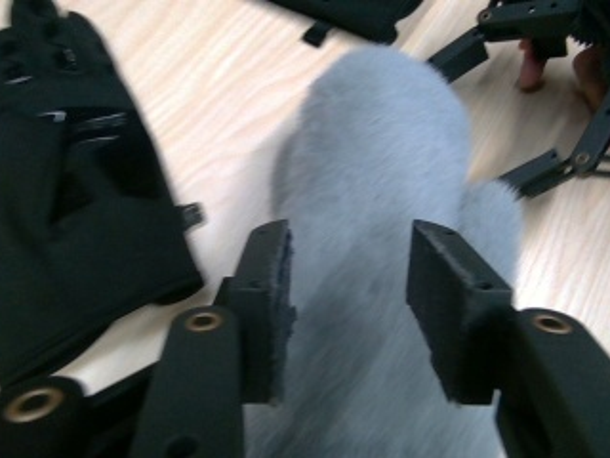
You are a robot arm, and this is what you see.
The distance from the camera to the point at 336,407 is 120 mm.
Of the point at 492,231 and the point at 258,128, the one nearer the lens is the point at 492,231.
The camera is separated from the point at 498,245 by 163 mm.
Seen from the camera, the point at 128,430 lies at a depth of 62 mm.
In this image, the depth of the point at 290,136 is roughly 237 mm.
